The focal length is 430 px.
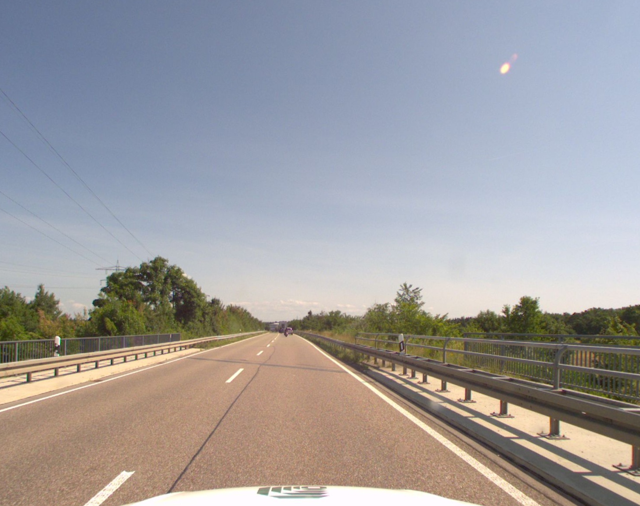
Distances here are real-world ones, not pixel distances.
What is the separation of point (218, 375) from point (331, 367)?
462 cm

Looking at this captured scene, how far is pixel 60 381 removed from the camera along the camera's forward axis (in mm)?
11025

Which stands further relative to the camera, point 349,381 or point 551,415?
point 349,381

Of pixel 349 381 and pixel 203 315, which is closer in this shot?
pixel 349 381

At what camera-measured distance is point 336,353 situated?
2288 cm

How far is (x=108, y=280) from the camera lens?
41199 millimetres

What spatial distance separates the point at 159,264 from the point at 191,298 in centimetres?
677

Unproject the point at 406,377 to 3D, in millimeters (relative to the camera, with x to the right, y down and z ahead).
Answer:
(2435, 3493, 11946)

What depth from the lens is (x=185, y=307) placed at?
43745 mm

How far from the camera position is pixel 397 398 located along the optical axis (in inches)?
344

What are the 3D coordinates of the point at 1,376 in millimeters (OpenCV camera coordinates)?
(-7248, 2696, 8784)

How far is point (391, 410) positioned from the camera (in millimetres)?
7573

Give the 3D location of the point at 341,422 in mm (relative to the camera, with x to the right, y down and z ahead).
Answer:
(340, 2681, 6589)

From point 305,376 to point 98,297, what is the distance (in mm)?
26905

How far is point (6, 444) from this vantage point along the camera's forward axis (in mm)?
5054

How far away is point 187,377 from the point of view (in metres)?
12.6

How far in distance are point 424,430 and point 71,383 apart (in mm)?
9683

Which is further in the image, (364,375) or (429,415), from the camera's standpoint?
(364,375)

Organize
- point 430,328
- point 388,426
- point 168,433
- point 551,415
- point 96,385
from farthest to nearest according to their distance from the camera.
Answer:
point 430,328 → point 96,385 → point 388,426 → point 168,433 → point 551,415

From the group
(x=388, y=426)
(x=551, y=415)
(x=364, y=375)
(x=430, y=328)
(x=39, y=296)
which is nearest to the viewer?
(x=551, y=415)

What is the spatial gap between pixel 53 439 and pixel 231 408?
10.2 ft

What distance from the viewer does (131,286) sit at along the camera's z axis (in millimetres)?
36036

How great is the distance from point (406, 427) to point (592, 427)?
247 cm
